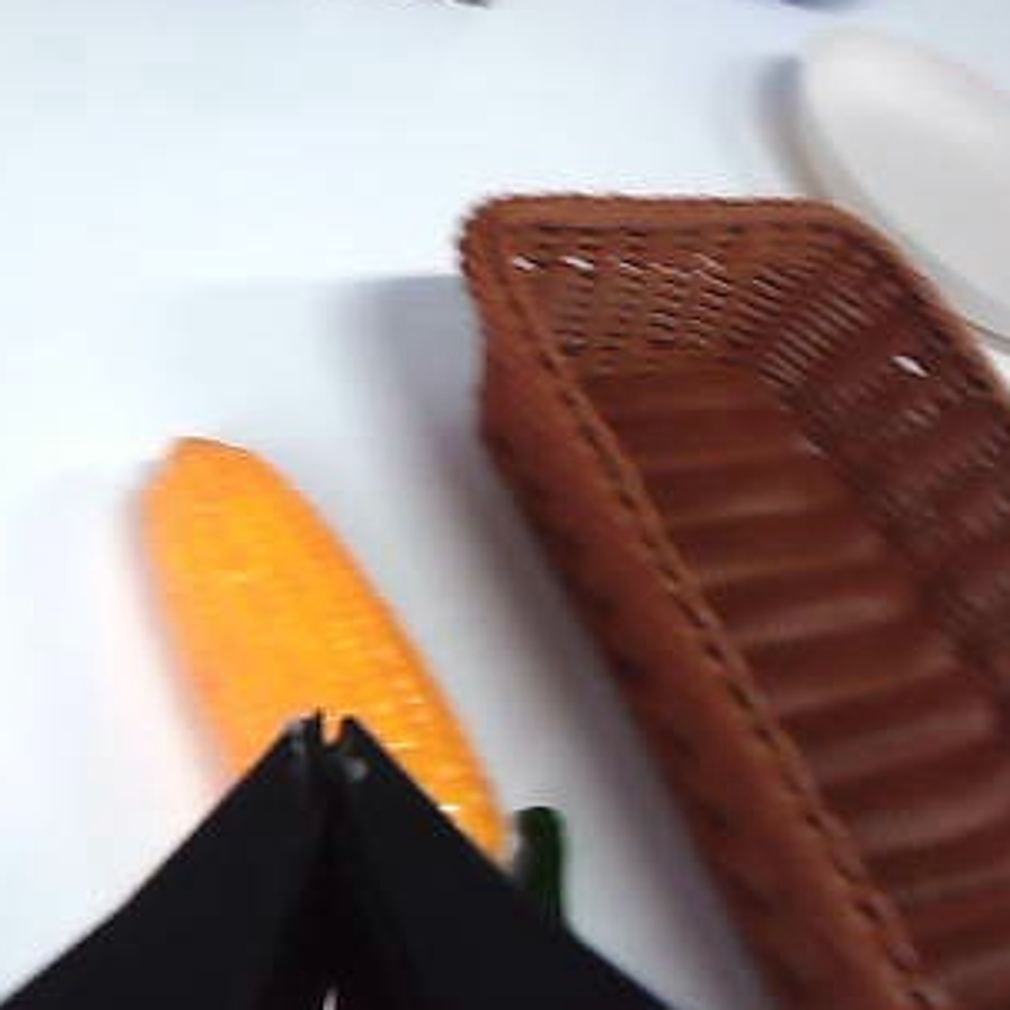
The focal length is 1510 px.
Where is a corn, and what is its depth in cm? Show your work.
Position in the image: (308, 638)
Edge pixels: (198, 733), (394, 619)
Apparent size = √((394 − 198)² + (733 − 619)²) = 227 px
Physical size ≈ 5.2 cm
Distance = focal length × physical size ÷ apparent size = 1510 × 5.2 ÷ 227 = 34.6 cm
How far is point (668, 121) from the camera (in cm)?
65.0
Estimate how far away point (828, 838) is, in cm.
32.4
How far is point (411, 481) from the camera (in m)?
0.448
